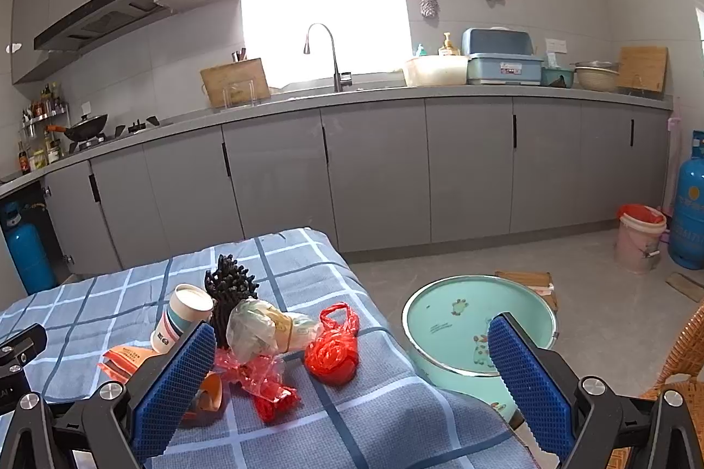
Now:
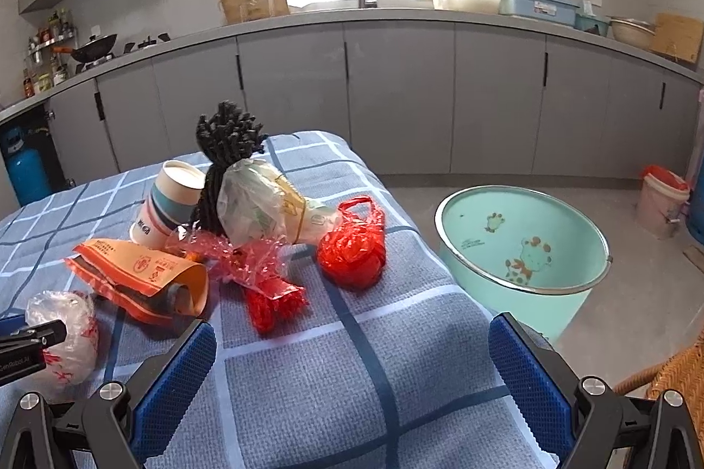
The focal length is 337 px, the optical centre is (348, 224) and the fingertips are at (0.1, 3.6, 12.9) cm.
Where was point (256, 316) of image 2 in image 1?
[261, 411]
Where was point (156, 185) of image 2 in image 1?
[169, 305]
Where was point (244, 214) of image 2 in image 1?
[246, 341]
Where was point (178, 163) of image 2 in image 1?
[186, 283]
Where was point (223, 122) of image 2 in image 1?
[224, 275]
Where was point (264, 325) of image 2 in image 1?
[267, 417]
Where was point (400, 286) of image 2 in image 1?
[370, 381]
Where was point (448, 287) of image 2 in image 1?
[408, 379]
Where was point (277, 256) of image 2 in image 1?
[273, 371]
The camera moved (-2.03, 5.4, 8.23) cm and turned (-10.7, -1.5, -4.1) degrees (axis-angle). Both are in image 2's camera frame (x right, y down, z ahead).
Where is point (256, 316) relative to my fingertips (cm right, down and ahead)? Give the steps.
Same point in image 1: (261, 411)
Lens distortion: too large to triangulate
Depth ~ 23.8 cm
Right of the camera ~ -6.8 cm
Down from the camera ~ 6.9 cm
Offset = (right, down, depth) - fingertips = (-6.8, 6.9, 23.8) - (0.1, 3.6, 12.9) = (-6.9, 3.3, 10.9) cm
Is that point where the fingertips would close? no
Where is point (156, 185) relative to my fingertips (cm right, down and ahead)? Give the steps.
Same point in image 1: (169, 305)
Lens distortion: too large to triangulate
Depth ~ 28.3 cm
Right of the camera ~ -18.4 cm
Down from the camera ~ -3.7 cm
Offset = (right, down, depth) - fingertips = (-18.4, -3.7, 28.3) - (0.1, 3.6, 12.9) = (-18.5, -7.3, 15.4) cm
Is that point where the fingertips would close? no
